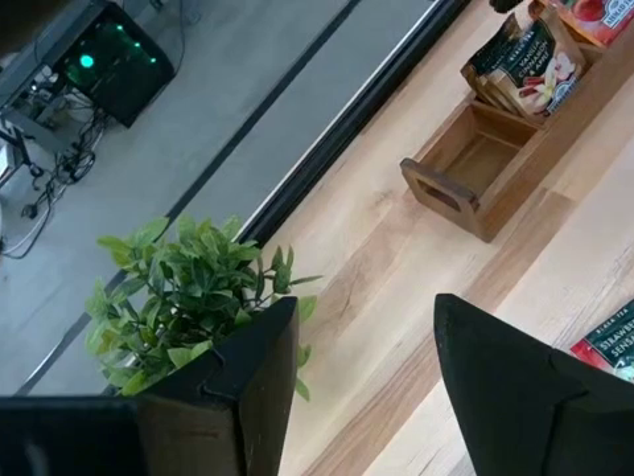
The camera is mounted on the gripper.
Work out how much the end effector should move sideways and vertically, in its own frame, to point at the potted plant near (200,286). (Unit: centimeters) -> Left 10.1 cm and down 7.5 cm
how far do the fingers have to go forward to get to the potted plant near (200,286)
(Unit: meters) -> Approximately 0.172 m
